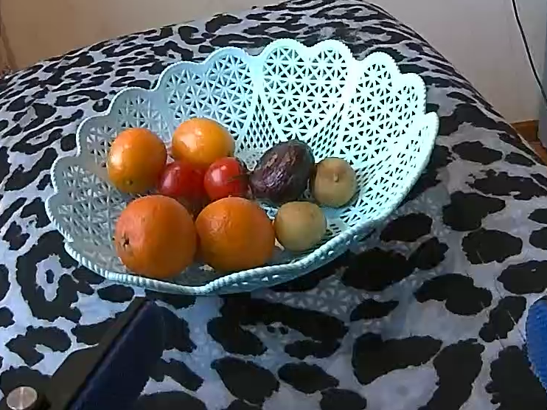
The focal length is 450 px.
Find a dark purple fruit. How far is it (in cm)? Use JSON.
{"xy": [281, 175], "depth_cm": 23.8}
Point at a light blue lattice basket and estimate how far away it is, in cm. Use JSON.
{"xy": [352, 109], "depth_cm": 29.8}
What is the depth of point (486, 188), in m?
0.259
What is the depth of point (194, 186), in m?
0.254
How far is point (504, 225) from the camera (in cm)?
23.4
